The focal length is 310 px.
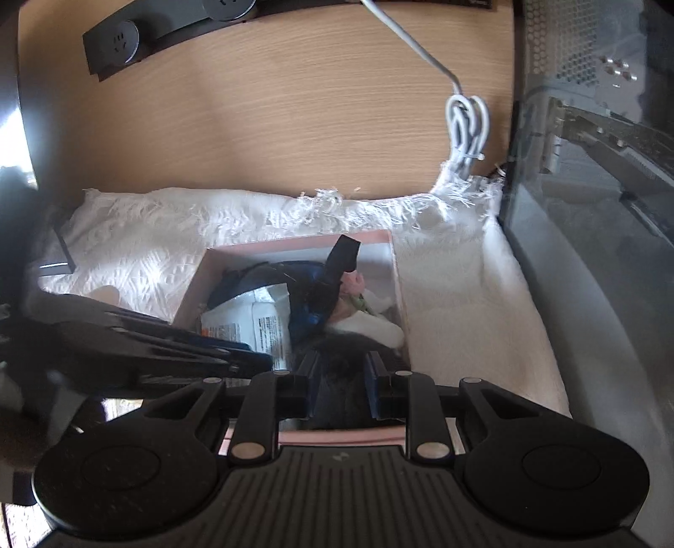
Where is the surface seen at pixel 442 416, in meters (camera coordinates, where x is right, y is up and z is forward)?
(0.025, -0.032, 0.069)

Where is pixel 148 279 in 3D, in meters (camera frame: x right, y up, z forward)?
(-0.251, 0.005, 0.356)

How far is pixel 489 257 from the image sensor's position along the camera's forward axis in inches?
12.29

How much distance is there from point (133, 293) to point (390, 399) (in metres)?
0.394

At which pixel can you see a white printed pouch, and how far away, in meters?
[261,324], 0.256 meters

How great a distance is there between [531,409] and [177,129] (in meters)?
0.441

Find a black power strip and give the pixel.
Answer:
(122, 42)

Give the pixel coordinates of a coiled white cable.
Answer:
(468, 122)

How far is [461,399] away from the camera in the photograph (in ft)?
0.265

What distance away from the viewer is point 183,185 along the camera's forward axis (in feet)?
1.279

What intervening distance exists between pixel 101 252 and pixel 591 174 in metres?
0.598

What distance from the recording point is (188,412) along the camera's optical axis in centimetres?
7.2

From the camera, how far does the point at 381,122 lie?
0.328m

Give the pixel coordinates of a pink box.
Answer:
(394, 269)

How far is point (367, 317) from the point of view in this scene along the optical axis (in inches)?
9.65

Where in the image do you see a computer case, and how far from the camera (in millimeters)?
(597,168), 193 millimeters

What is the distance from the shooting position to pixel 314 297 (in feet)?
0.884

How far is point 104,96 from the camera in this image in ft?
0.925

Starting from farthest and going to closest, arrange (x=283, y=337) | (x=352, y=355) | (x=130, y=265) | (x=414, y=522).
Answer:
1. (x=130, y=265)
2. (x=283, y=337)
3. (x=352, y=355)
4. (x=414, y=522)

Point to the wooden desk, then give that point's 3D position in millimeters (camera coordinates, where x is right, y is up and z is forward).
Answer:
[274,110], at (-77, 202, 322)

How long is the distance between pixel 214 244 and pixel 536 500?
408 mm

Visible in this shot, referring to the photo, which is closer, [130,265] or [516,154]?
[516,154]

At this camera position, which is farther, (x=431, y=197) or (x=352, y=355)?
(x=431, y=197)
